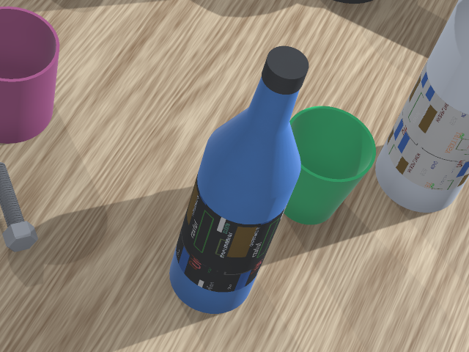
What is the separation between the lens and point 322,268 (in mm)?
1044

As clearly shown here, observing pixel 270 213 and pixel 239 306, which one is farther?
pixel 239 306

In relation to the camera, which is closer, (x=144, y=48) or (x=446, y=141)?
(x=446, y=141)

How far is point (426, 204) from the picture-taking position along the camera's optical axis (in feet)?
3.585

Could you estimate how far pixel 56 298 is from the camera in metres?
0.972

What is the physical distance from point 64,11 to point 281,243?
340 mm

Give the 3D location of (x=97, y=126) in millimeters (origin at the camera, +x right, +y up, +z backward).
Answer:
(-133, 48, -1086)

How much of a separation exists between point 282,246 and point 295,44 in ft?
0.845

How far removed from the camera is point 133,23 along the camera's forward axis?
3.840 feet

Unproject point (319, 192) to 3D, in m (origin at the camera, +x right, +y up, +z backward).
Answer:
(0.076, -0.015, -1.008)

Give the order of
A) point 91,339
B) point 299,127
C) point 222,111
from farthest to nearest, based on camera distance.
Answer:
point 222,111 > point 299,127 > point 91,339

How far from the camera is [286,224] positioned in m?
1.064

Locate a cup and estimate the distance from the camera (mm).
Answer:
(328, 156), 1075 mm

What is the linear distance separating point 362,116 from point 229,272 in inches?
11.80

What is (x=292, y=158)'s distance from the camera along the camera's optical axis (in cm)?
84.5

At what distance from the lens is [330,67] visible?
46.87 inches

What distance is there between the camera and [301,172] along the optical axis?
0.994 metres

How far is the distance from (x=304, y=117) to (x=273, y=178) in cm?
20.5
